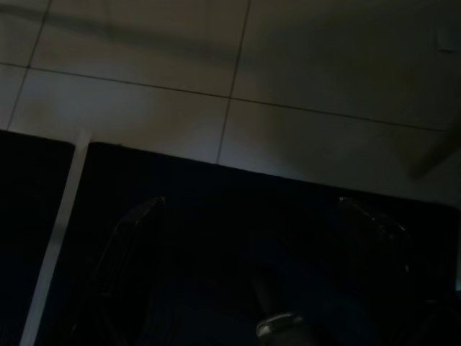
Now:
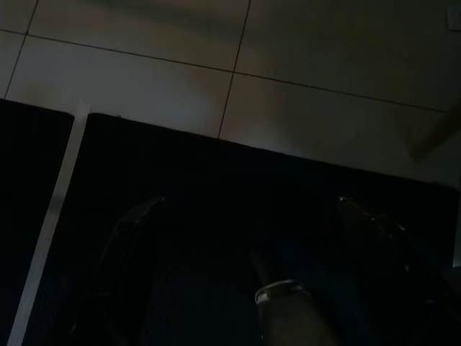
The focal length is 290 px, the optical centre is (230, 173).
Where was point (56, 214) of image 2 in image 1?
[58, 243]
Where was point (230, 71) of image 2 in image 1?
[227, 97]
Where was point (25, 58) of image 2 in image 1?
[27, 90]
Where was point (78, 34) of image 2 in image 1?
[78, 65]
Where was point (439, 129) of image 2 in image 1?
[435, 151]
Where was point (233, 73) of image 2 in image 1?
[229, 98]
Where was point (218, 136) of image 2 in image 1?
[217, 162]
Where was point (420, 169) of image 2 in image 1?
[419, 188]
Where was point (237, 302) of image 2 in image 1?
[240, 329]
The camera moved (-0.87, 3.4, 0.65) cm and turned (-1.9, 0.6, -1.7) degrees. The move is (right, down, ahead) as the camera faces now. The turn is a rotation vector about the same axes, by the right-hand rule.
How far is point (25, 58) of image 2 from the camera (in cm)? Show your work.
In image 1: (27, 90)
Lens distortion: small
Without the rotation = (27, 90) rotated by (1.9, -0.6, 1.7) degrees = (23, 73)
Disparity in y = 73 - 58 = 15 px
Pixels from centre = 73 - 173 = -100 px
Depth = (focal length * move down - pixels from centre * move ahead) / disparity = (290 * 3.4 - (-100) * 0.65) / 15 = (986 - (-65)) / 15 = 1051 / 15 = 70.1 cm
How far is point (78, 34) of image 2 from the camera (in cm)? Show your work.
In image 1: (78, 65)
Lens distortion: small
Without the rotation = (78, 65) rotated by (1.9, -0.6, 1.7) degrees = (76, 49)
Disparity in y = 49 - 34 = 15 px
Pixels from centre = 49 - 173 = -124 px
Depth = (focal length * move down - pixels from centre * move ahead) / disparity = (290 * 3.4 - (-124) * 0.65) / 15 = (986 - (-80.6)) / 15 = 1066.6 / 15 = 71.1 cm
